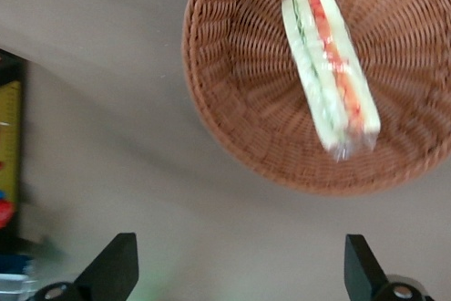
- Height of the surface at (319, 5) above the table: 0.048 m
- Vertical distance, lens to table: 0.376 m
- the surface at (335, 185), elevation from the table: 0.050 m
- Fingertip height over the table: 0.256 m
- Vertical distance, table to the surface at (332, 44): 0.077 m
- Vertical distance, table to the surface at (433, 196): 0.000 m
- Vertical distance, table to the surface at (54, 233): 0.000 m
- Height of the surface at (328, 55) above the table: 0.083 m
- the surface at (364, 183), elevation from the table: 0.050 m
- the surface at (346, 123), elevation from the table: 0.123 m
